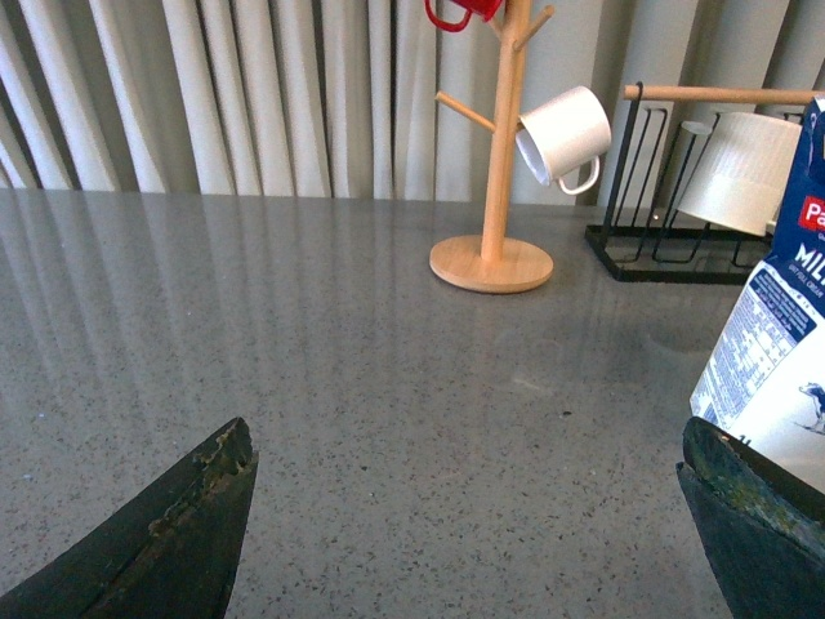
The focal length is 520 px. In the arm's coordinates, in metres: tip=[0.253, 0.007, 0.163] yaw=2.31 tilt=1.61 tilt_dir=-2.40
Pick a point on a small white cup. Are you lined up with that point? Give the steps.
Small white cup: pixel (563, 137)
Spot straight below the gripper: below the image
Gap right in the image ~ 0.126 m
Gap up in the image ~ 0.393 m
Image right, in the arm's axes = (cos(yaw), sin(yaw)) = (cos(2.31), sin(2.31)) = (-0.674, 0.739)
Image up, in the arm's axes = (-sin(yaw), cos(yaw)) = (-0.739, -0.674)
Move = gap right * image right + gap up * image up = 0.126 * (-0.674, 0.739) + 0.393 * (-0.739, -0.674) = (-0.375, -0.172) m
New position = tip + move = (0.253, 0.007) + (-0.375, -0.172) = (-0.122, -0.165) m
Distance to move = sqrt((-0.375)**2 + (-0.172)**2) = 0.413 m
Lined up (within 0.02 m)? 0.413 >= 0.02, so no
